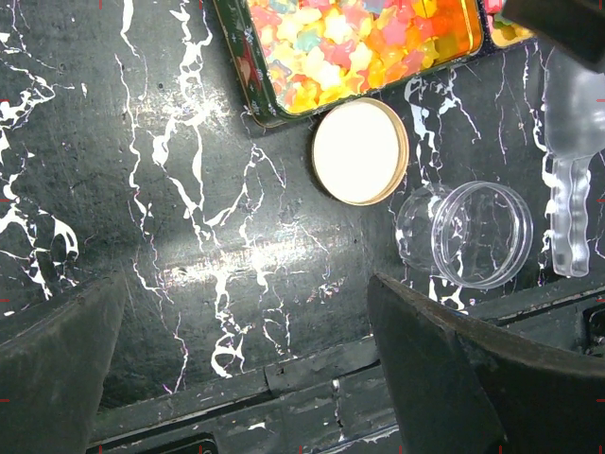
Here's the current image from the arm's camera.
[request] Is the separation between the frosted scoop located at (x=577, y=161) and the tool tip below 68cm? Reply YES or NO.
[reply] YES
